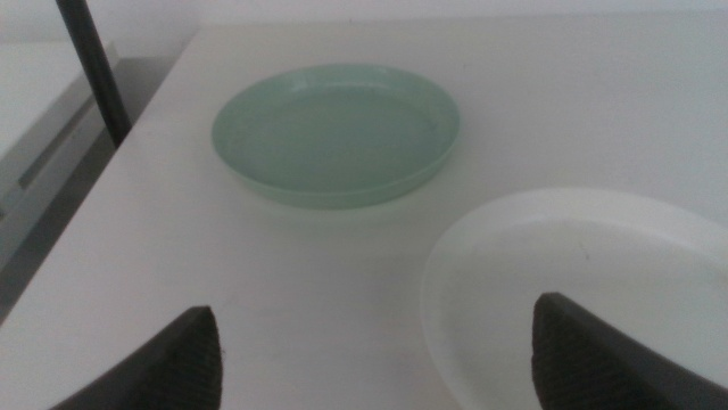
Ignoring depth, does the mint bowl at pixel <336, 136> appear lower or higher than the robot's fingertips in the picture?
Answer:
Higher.
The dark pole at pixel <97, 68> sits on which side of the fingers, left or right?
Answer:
Left.
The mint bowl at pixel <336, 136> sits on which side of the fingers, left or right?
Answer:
Left.
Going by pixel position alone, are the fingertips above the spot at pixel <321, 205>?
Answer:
No.
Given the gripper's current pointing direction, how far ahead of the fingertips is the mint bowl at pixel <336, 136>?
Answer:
Around 30.4 centimeters.
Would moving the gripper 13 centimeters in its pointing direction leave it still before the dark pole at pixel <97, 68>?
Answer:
Yes.
